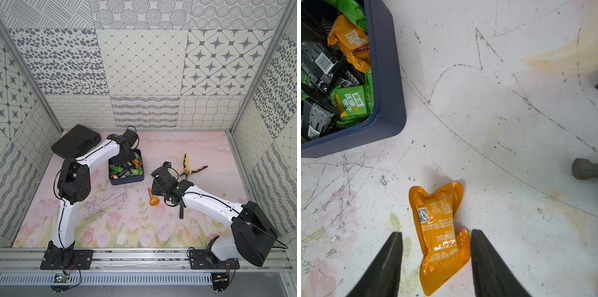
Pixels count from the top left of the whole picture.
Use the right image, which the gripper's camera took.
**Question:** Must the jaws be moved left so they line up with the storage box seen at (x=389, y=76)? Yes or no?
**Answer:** Yes.

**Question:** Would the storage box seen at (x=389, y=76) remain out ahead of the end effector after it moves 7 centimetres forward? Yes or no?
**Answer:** Yes.

